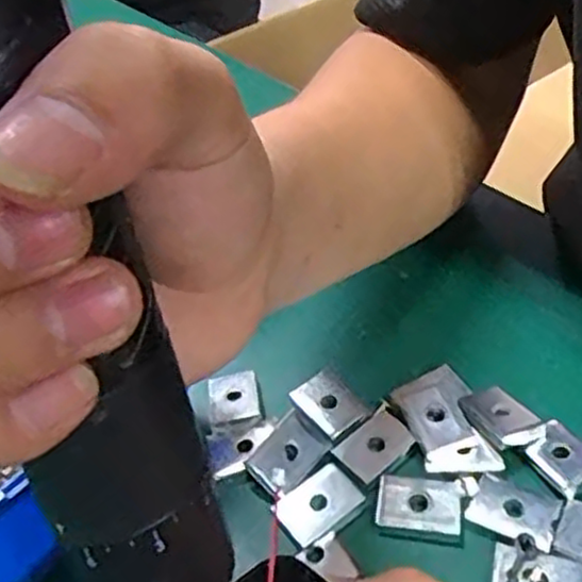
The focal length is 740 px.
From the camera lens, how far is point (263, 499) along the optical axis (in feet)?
0.895

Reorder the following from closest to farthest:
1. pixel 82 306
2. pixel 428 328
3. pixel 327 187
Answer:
1. pixel 82 306
2. pixel 327 187
3. pixel 428 328

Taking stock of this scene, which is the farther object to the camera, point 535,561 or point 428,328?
point 428,328

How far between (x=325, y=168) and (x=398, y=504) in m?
0.118

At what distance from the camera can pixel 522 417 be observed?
0.281 metres

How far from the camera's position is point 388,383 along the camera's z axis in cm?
30.8

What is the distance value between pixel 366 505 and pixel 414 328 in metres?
0.088

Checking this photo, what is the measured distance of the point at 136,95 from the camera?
0.110 meters

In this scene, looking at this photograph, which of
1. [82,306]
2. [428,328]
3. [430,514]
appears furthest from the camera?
[428,328]

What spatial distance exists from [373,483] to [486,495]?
3.9 cm

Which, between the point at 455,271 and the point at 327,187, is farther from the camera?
the point at 455,271

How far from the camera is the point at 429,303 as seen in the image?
0.339 m

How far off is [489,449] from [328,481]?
0.194ft

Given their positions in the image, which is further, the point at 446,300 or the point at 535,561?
the point at 446,300

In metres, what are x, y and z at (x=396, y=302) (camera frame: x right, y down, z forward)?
(0.048, 0.005, 0.338)

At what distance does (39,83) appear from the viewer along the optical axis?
10.9 centimetres

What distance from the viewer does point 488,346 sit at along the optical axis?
1.044 feet

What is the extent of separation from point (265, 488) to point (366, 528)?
0.123 ft

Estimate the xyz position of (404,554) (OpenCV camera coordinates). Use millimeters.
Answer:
(38, 85, 257)

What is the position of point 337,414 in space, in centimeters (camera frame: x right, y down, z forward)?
(1.8, 4.7, 29.6)

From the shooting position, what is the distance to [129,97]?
11.0cm

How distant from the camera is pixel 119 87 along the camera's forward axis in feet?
0.358

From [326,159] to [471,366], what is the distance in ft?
0.401
